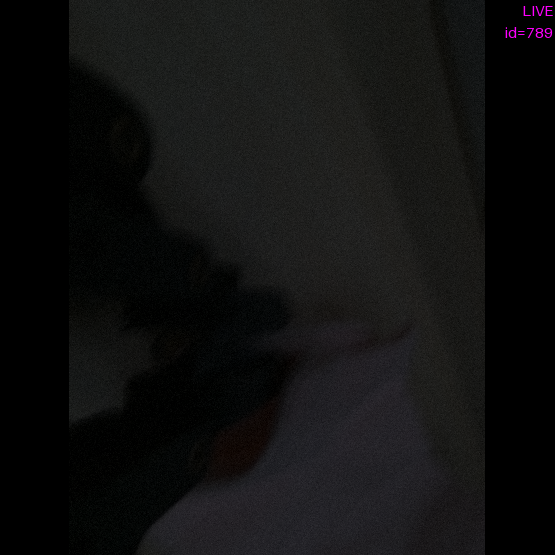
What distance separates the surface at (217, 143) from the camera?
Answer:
0.104 m
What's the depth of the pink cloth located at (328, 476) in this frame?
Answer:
0.117 m
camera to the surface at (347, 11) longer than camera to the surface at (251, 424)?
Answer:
yes
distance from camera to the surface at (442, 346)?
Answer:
0.173 m
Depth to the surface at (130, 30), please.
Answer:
0.090 m
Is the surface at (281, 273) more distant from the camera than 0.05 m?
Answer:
yes
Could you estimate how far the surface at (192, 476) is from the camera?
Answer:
0.062 m
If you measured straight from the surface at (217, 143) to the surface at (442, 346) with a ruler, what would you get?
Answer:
0.134 m
